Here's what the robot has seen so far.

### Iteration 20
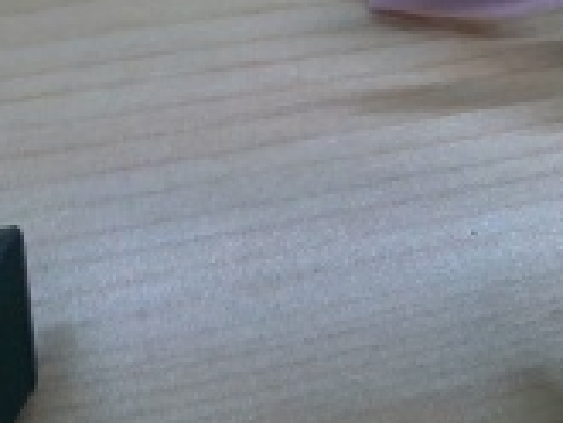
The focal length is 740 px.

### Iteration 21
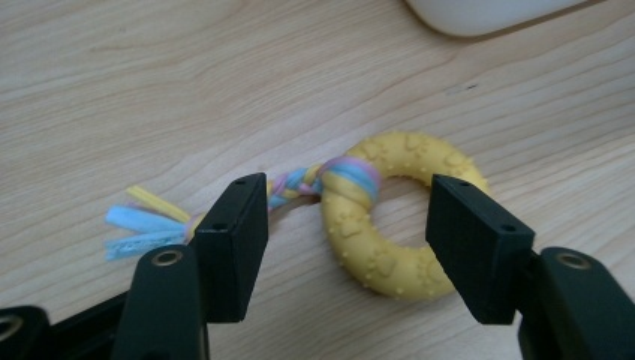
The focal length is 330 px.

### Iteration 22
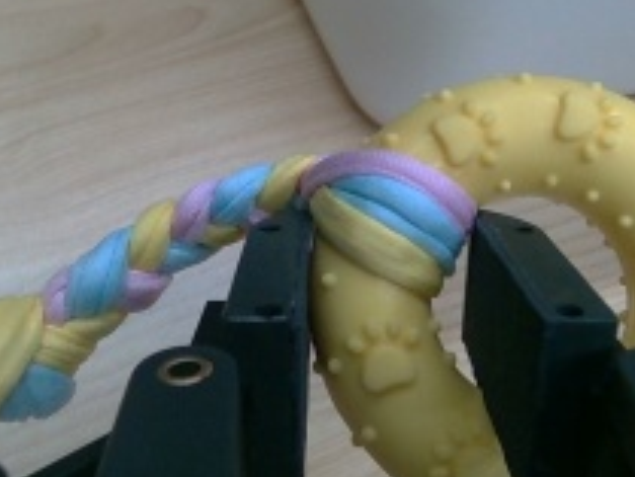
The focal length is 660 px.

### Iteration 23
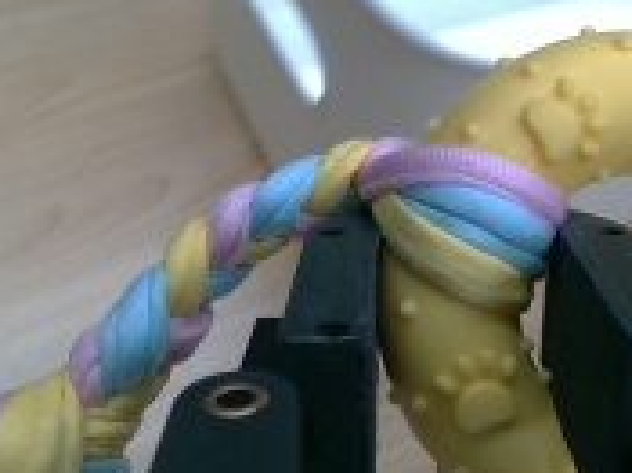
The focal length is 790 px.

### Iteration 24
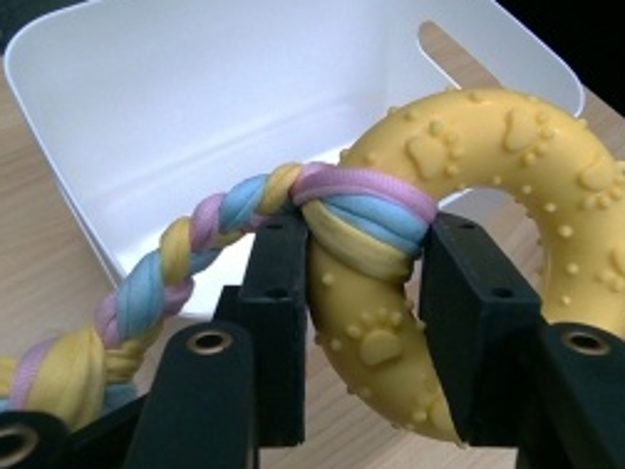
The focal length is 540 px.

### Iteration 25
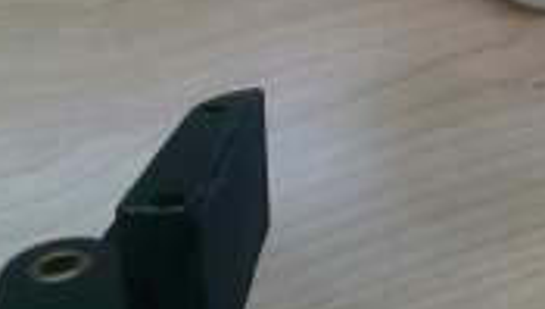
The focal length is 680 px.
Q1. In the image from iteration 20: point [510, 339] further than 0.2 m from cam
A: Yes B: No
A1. B

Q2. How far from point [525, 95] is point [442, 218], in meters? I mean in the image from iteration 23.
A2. 0.019 m

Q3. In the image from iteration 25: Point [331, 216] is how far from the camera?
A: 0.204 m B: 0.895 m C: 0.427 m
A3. A

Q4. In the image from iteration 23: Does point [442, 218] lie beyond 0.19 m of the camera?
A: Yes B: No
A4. B

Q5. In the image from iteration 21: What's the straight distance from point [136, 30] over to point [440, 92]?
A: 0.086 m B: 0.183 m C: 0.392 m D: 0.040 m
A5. B

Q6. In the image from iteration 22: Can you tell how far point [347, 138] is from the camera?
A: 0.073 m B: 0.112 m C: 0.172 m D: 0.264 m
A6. D

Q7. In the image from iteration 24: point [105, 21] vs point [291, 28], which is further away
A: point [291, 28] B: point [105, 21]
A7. A

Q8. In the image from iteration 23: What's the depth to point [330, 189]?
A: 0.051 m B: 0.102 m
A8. B

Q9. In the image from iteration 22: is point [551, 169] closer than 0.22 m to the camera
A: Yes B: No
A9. A

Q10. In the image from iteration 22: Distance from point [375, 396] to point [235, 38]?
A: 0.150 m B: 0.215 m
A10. B

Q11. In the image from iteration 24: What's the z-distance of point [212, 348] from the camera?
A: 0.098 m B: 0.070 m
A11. B

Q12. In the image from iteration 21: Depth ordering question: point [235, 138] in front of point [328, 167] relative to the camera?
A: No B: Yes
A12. A

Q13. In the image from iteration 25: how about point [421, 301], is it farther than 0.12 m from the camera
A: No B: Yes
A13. B

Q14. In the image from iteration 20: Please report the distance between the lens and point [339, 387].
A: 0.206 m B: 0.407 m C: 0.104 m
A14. C

